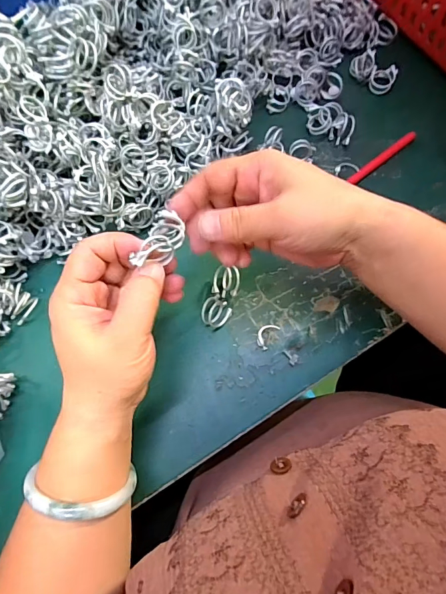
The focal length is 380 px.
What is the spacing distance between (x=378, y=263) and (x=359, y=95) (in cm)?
24.6

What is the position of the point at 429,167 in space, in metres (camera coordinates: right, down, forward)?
(0.201, -0.126, 0.370)

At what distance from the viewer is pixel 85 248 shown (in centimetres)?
22.3

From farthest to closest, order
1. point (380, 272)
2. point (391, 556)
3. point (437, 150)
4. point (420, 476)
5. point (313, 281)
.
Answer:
point (437, 150)
point (313, 281)
point (380, 272)
point (420, 476)
point (391, 556)

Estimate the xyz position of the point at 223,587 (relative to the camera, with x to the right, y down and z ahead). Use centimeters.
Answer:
(0.0, 12.5, 16.4)

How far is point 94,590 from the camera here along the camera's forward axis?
230mm

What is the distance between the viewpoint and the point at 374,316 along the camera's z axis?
0.326 m

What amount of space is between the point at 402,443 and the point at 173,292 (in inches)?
6.15

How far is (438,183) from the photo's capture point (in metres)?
0.366

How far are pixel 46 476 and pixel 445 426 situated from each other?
0.750 ft

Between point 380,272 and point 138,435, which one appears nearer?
point 380,272

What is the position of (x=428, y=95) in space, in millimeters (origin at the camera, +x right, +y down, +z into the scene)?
(207, -204, 384)

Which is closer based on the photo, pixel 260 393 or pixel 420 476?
pixel 420 476

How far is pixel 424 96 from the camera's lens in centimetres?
38.4

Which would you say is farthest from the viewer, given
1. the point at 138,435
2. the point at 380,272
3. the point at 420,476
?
the point at 138,435

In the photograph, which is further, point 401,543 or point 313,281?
point 313,281

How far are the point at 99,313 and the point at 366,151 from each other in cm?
30.0

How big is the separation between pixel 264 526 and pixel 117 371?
11.1 centimetres

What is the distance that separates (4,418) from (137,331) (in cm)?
16.9

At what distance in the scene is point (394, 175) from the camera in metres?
0.366

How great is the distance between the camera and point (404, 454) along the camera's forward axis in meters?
0.183

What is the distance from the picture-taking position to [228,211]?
0.231 metres

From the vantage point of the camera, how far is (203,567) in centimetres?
17.8
